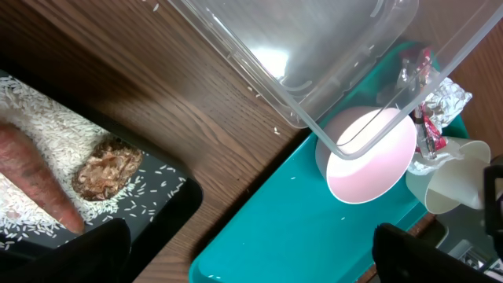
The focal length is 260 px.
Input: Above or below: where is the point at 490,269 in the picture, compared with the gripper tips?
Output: below
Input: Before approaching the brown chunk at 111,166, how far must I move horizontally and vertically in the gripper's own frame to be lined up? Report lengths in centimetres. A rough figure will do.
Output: 12 centimetres left and 4 centimetres down
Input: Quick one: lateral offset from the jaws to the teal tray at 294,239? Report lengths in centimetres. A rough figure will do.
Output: 6 centimetres right
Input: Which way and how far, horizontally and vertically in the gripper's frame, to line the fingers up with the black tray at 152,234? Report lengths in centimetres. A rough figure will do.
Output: 11 centimetres left and 14 centimetres down
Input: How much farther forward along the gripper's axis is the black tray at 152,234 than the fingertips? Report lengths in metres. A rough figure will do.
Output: 0.13 metres
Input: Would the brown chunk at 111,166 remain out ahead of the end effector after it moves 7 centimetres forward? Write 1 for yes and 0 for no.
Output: 1
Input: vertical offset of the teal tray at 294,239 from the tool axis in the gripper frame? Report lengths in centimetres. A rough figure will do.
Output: 22 centimetres down
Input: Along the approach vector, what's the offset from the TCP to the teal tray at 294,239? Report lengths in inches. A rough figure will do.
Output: 8 inches
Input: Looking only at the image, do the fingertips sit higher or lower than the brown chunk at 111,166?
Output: lower
